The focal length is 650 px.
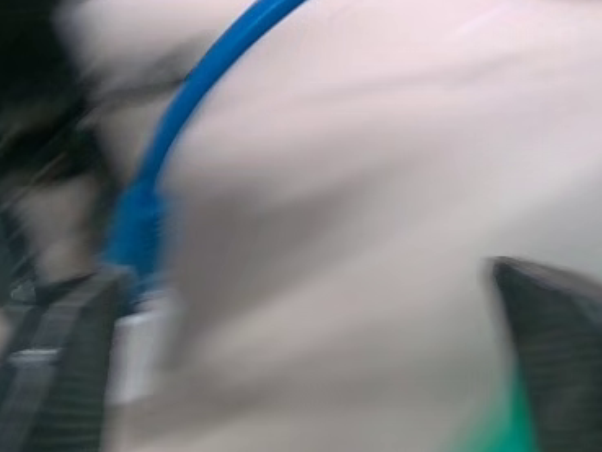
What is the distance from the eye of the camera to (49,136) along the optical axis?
0.587 ft

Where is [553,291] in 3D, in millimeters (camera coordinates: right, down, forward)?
(33, 9, 87)

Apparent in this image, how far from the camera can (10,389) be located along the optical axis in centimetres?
6.4

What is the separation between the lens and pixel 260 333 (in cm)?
21.8

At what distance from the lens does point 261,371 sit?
20.7cm

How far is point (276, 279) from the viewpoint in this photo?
235mm

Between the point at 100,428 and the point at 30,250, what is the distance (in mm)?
96

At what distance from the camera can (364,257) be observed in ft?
0.821

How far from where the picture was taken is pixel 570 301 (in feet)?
0.272

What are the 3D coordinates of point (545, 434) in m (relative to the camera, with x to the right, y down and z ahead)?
(0.033, 0.028, 0.090)

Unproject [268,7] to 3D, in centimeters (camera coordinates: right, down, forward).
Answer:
(-0.7, -4.7, 13.8)

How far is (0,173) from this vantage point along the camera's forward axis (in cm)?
17.0

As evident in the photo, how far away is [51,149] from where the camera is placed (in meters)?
0.181
